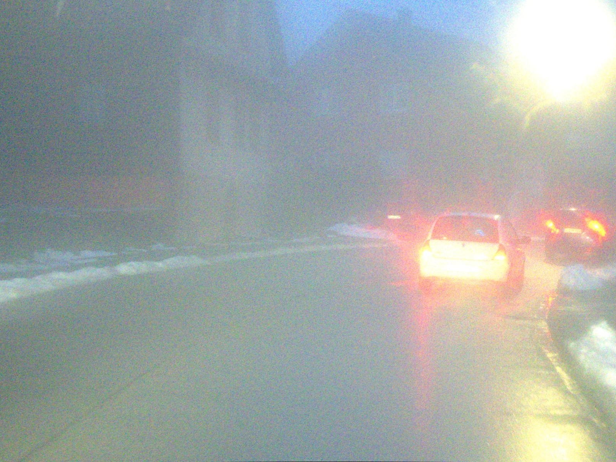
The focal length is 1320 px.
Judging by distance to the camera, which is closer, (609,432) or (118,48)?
(609,432)

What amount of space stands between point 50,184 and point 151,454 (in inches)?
1023

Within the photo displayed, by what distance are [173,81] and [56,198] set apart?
4168mm

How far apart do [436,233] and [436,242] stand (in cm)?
15

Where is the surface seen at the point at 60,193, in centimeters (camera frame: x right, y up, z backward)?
(-619, 93, -3307)

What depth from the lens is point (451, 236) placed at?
22169 mm

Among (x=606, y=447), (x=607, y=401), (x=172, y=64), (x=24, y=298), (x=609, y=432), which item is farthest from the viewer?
(x=172, y=64)

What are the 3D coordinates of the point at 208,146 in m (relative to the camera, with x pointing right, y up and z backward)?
(-2.53, 2.13, -33.53)

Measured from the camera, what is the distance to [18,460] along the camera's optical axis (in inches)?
293

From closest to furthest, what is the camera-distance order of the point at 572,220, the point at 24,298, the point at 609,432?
the point at 609,432
the point at 24,298
the point at 572,220

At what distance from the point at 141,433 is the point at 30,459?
3.66ft

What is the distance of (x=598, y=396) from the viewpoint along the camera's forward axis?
10803 mm

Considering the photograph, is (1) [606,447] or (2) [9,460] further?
(1) [606,447]

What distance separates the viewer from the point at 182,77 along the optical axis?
32401 mm

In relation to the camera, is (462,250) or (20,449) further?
(462,250)

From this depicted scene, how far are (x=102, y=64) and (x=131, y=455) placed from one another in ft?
85.5

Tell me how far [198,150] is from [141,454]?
25299mm

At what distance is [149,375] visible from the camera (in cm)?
1108

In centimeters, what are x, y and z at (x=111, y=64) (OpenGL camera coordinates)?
(-489, 413, -3293)

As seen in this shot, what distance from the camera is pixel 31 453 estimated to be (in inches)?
302

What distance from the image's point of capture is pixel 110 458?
7595 millimetres

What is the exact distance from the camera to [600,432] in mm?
9039

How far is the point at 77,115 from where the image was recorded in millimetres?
33171
